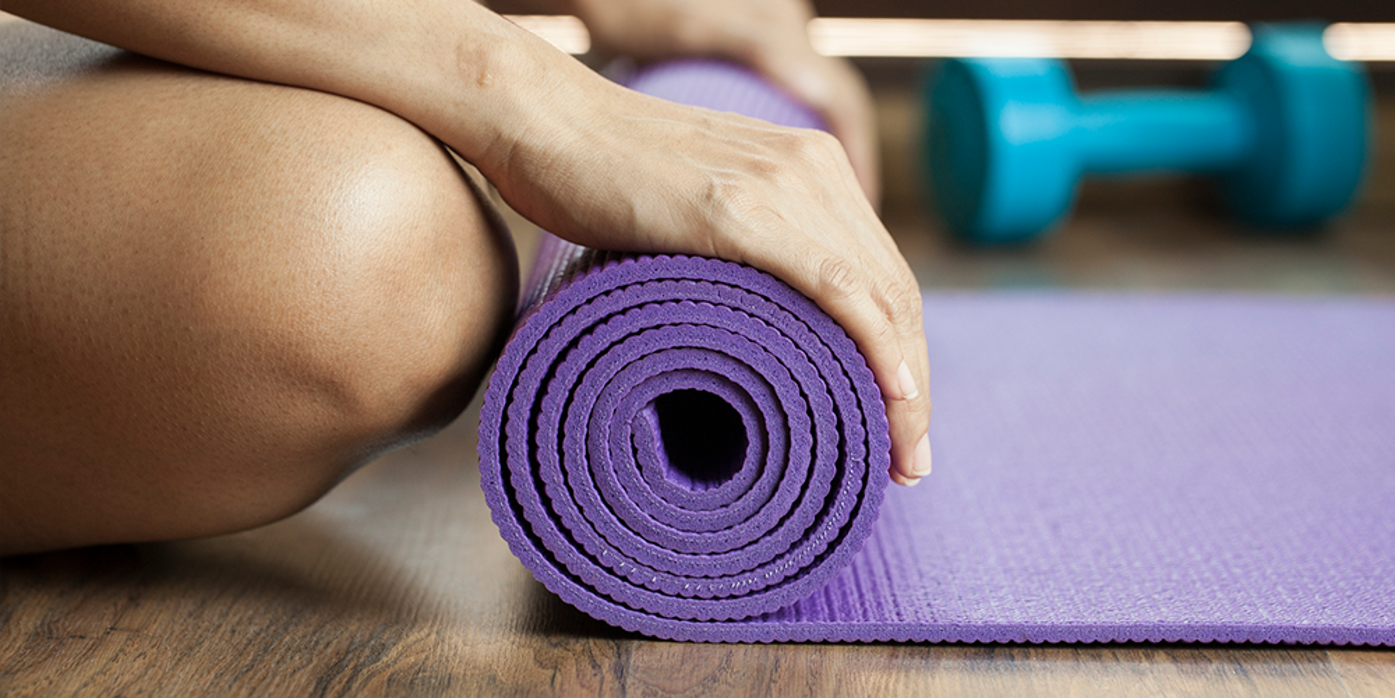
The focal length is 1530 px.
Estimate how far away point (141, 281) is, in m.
0.253
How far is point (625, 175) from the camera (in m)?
0.260
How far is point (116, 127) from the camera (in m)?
0.261
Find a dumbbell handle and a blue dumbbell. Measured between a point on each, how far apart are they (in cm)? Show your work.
Dumbbell handle: at (1161, 131), depth ≈ 61.8 cm
Blue dumbbell: at (1214, 130), depth ≈ 63.1 cm
Offset in the image plane ≈ 2.6 cm
Depth offset = 63.1 - 61.8 = 1.3 cm
Distance = √(offset in the image plane² + depth offset²) = √(2.6² + 1.3²) = 2.9 cm
